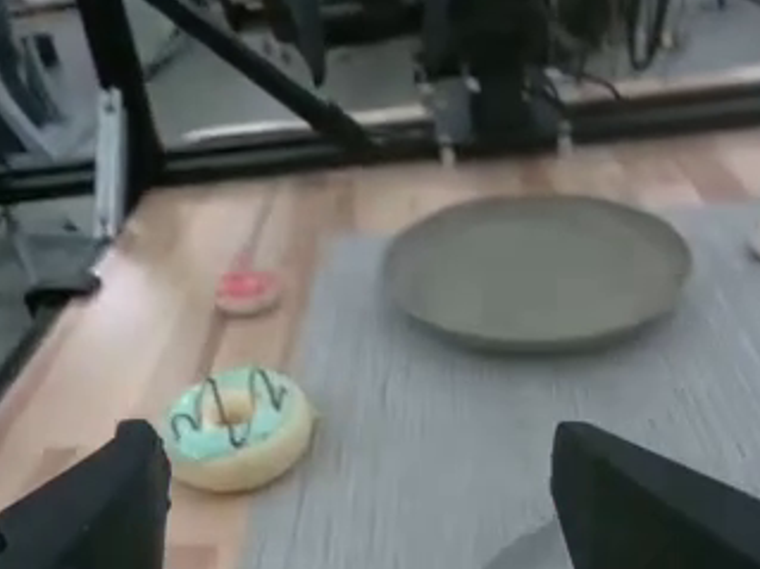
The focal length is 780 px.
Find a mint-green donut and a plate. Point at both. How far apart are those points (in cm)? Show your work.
Mint-green donut: at (203, 441), depth ≈ 39.8 cm
Plate: at (542, 274), depth ≈ 52.5 cm
Difference in the image plane ≈ 23.5 cm
Depth difference = 52.5 − 39.8 = 12.7 cm
Total distance = √(difference in the image plane² + depth difference²) = √(23.5² + 12.7²) = 26.7 cm
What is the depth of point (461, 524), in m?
0.359
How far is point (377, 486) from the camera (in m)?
0.389
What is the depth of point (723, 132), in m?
0.694
